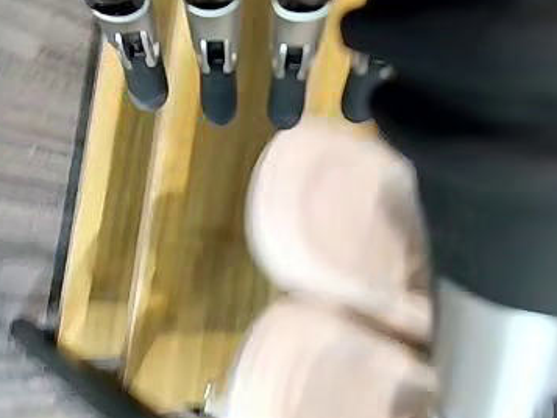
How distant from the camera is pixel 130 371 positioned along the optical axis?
392 millimetres

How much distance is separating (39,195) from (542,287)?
0.643 meters

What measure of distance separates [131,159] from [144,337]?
0.254 m

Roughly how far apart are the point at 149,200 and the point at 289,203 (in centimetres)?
18.4

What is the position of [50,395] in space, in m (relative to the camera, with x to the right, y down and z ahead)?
(-0.281, 0.230, 0.615)

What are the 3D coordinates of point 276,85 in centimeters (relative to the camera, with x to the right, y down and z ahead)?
(0.0, -4.0, 15.6)

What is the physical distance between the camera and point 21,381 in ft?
1.953

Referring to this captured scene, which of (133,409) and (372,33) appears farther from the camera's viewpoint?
(133,409)

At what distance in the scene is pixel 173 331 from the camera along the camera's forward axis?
409mm

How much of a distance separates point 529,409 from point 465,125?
0.047m

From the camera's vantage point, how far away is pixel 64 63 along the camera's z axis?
630 mm

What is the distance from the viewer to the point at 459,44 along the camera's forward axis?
0.049 meters

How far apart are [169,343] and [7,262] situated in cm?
29.9

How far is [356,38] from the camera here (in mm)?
63

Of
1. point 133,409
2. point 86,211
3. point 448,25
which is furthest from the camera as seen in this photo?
point 86,211

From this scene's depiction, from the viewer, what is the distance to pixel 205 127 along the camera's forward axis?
427 mm

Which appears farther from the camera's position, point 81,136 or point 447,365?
point 81,136

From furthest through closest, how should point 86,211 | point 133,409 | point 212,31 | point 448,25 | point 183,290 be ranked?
1. point 86,211
2. point 183,290
3. point 133,409
4. point 212,31
5. point 448,25

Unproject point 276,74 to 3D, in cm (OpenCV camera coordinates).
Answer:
(0.0, -4.2, 15.1)

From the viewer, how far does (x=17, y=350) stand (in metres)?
0.593

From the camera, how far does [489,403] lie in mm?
77

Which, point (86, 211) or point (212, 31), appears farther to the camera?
point (86, 211)

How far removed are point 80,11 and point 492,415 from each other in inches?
27.67
